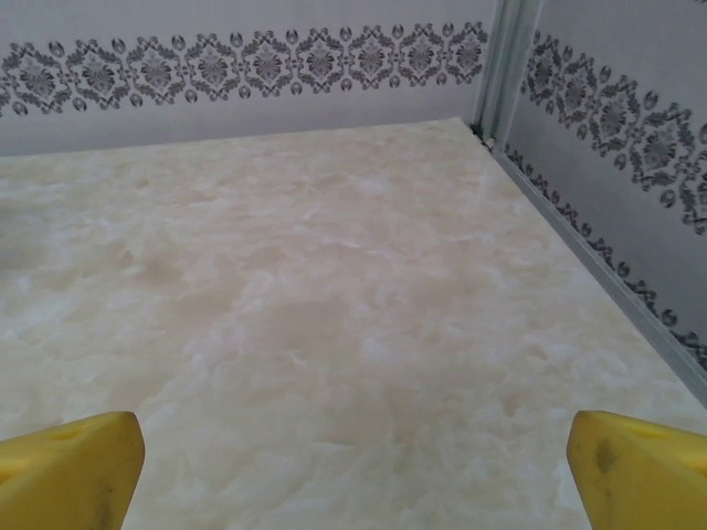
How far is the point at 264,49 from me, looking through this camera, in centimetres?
47.4 cm

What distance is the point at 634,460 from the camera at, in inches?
2.9 in

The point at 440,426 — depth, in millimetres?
250 mm

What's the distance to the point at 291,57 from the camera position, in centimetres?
48.5 cm

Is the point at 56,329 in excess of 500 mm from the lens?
no

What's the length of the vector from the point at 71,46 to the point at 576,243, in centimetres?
55.3 cm

